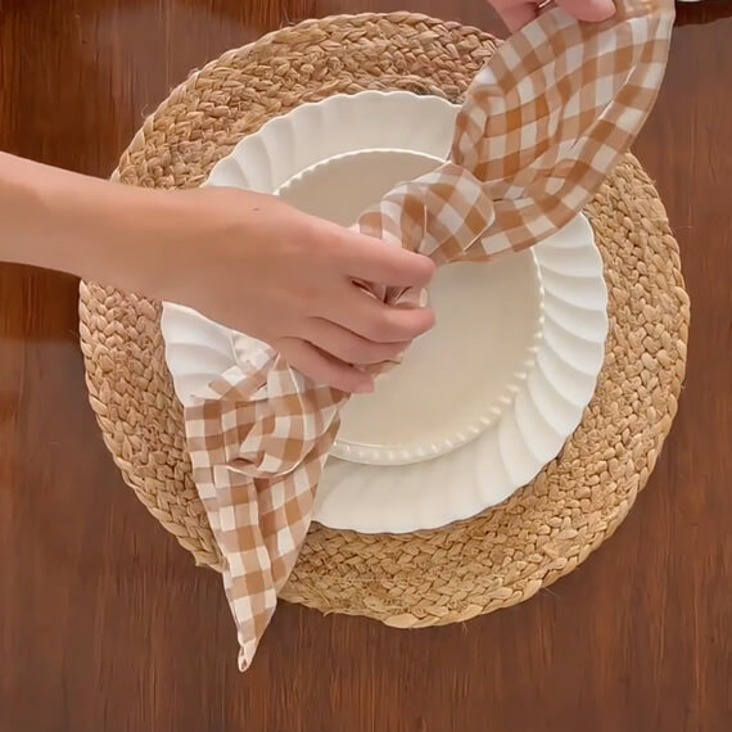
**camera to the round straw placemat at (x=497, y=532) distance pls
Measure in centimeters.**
approx. 85.0 centimeters

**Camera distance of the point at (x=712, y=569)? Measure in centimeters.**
approx. 88.1 centimeters

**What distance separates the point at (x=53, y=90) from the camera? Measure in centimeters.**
approx. 92.7 centimeters

